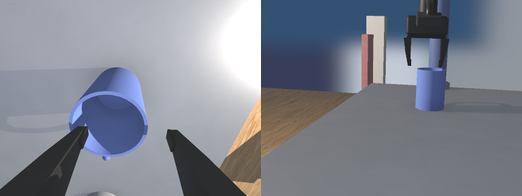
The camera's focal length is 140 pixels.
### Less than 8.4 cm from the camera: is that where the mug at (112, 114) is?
No

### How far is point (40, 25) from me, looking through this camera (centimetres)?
Approximately 17.5 cm

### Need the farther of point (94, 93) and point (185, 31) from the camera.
Point (185, 31)

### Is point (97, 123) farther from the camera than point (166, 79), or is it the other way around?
Point (166, 79)

